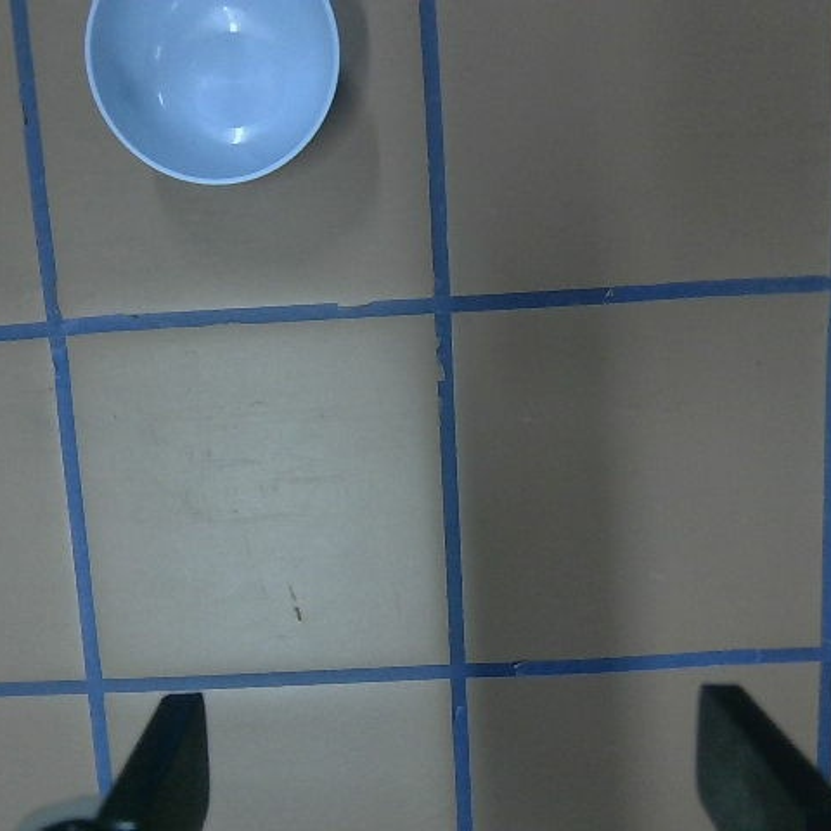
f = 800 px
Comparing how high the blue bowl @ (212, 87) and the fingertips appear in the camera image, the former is higher.
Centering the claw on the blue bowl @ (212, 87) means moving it 11.6 cm to the left and 21.5 cm up.
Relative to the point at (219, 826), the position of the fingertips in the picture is higher.
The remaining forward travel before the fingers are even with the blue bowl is 33.5 cm.
